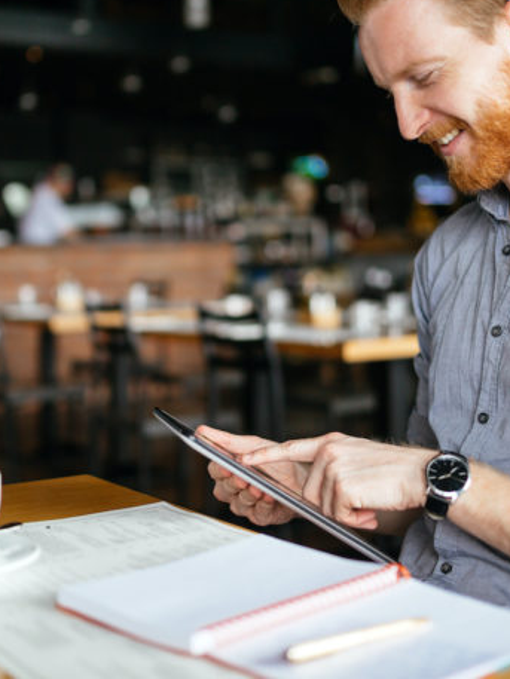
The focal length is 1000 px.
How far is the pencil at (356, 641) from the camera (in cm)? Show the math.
Edges: (285, 657), (428, 620)
Real span across the view ≈ 11.0 cm
Span in the image = √((428 - 285)² + (657 - 620)²) = 148 px
Distance = focal length · real span / span in the image = 1000 · 11.0 / 148 = 74.3 cm
